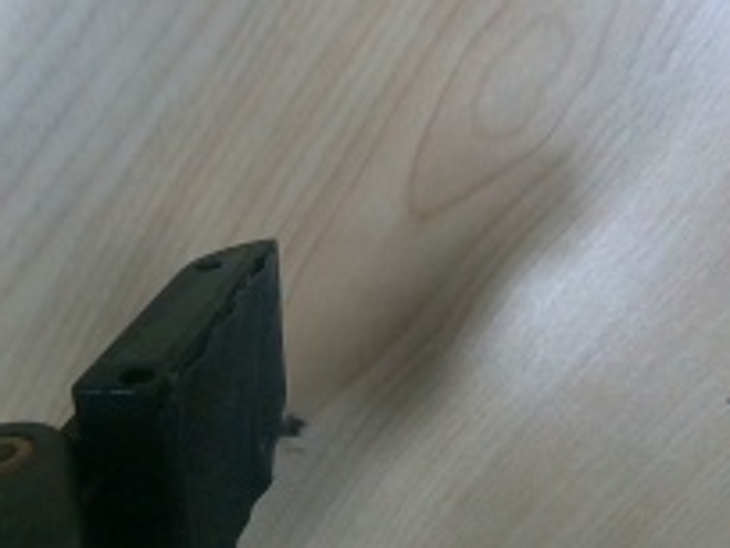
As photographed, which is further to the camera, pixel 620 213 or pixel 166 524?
pixel 620 213

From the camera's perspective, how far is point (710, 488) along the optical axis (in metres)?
0.158

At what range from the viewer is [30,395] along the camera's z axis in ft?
0.514

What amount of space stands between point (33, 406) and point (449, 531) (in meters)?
0.086

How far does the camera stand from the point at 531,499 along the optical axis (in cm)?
15.9

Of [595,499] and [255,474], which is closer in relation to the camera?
[255,474]

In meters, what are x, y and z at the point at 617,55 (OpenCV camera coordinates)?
(0.047, -0.041, 0.140)

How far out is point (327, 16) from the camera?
0.460 ft

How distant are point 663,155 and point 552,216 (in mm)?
24

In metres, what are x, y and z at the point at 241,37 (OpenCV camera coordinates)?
(-0.022, -0.042, 0.141)

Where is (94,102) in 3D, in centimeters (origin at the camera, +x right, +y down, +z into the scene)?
(-4.8, -3.1, 14.4)

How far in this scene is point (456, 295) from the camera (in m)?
0.150

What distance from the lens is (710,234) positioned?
0.146m

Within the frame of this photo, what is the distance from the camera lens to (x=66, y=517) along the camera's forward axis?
63 mm

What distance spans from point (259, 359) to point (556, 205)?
0.075 meters

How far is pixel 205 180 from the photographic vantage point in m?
0.147

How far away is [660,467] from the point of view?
0.157 meters

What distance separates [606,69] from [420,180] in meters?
0.040

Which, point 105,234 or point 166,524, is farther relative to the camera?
point 105,234

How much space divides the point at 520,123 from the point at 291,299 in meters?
0.055

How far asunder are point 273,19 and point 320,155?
2.5 centimetres
